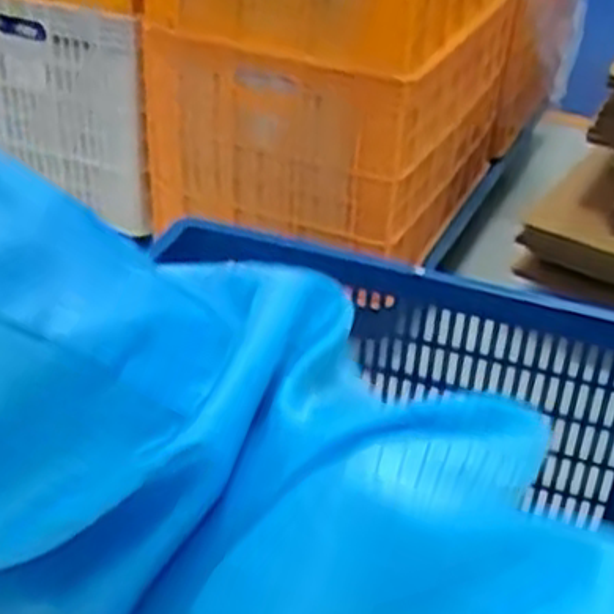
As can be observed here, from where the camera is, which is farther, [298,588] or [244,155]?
[244,155]

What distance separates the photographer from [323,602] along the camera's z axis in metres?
0.197

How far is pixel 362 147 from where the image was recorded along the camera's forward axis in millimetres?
1475

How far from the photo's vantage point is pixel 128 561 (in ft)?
0.952

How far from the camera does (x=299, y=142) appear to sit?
1.542 metres

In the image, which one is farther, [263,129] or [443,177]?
[443,177]

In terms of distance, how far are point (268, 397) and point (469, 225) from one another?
6.699 ft

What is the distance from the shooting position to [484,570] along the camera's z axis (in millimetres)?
186

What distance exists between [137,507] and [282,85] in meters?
1.303

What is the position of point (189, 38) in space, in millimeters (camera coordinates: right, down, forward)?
(-183, -420, 1555)

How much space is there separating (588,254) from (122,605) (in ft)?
4.803

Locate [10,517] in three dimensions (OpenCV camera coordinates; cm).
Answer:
(-7.4, 5.2, 25.2)

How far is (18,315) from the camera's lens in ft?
0.809

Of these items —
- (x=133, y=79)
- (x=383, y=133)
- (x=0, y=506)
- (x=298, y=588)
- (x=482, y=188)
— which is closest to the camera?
(x=298, y=588)

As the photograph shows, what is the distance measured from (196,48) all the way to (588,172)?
680 millimetres

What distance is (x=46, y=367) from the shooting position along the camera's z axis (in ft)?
0.825

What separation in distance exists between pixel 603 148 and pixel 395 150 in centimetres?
37.6

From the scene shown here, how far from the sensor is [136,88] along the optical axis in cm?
163.7

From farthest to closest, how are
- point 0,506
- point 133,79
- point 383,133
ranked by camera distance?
point 133,79, point 383,133, point 0,506

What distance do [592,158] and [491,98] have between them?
0.370 m

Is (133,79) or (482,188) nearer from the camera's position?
(133,79)

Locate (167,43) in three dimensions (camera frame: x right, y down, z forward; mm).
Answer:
(-221, -419, 1579)

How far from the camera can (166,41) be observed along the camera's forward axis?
1.578m
